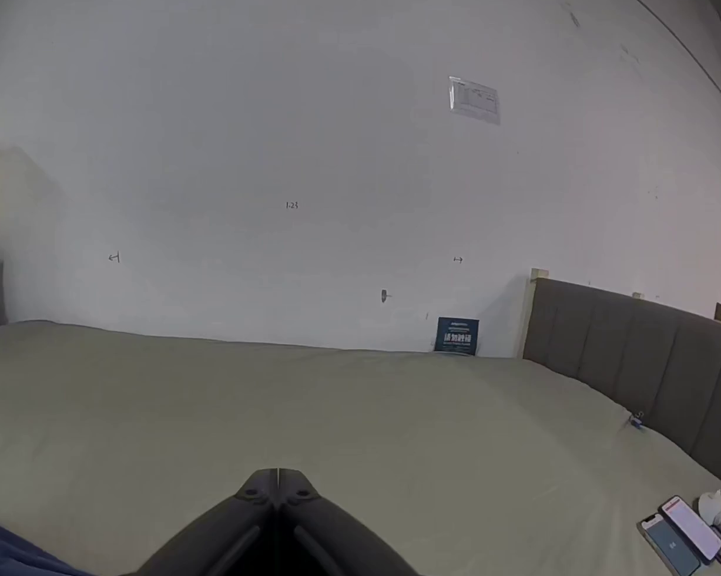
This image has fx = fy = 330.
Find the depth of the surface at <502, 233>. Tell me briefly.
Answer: Roughly 124.4cm.
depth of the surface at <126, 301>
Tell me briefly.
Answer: Somewhere near 98.4cm.
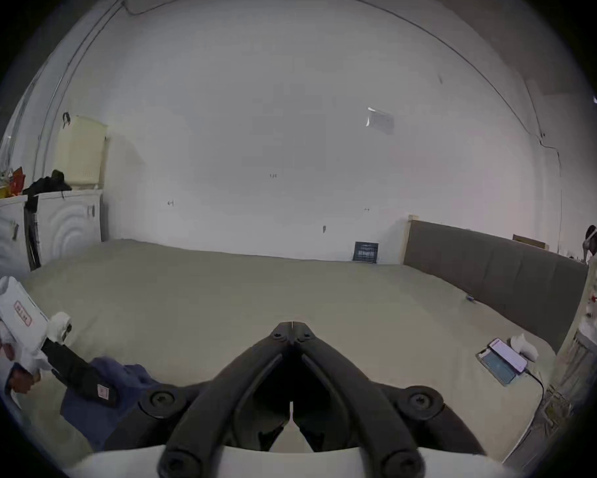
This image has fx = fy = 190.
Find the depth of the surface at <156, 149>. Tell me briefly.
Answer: Roughly 89.8cm.
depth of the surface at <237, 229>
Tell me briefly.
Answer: Somewhere near 106.6cm.
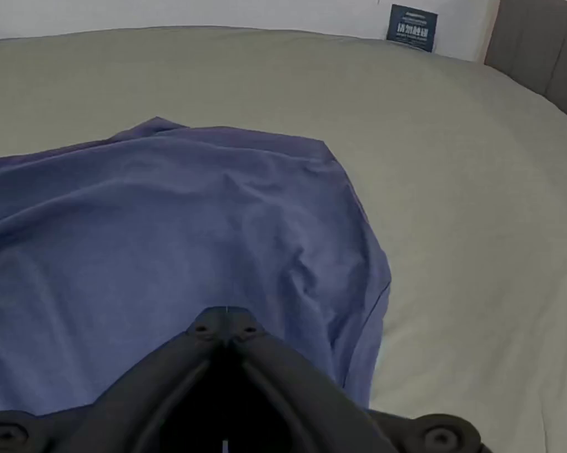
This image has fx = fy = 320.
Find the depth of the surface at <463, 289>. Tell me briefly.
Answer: Roughly 24.7cm.
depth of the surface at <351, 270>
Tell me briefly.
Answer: Somewhere near 24.5cm.
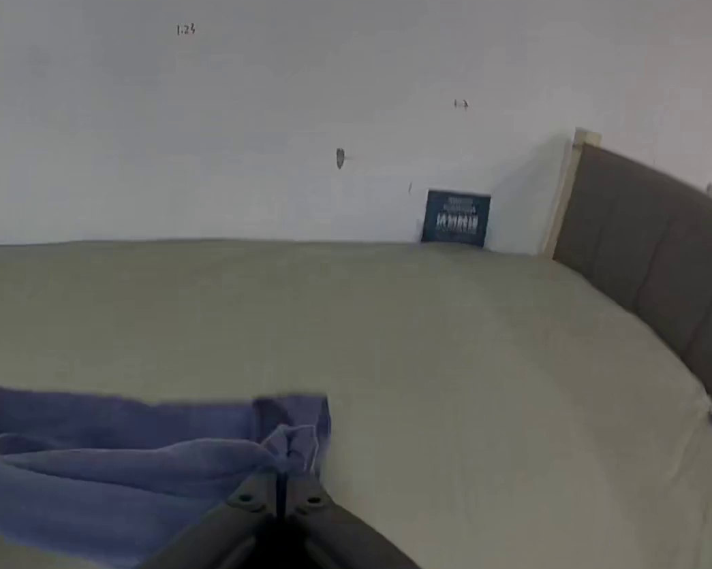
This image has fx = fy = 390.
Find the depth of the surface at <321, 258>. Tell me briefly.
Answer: Roughly 78.0cm.
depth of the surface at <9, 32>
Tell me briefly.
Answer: Somewhere near 50.3cm.
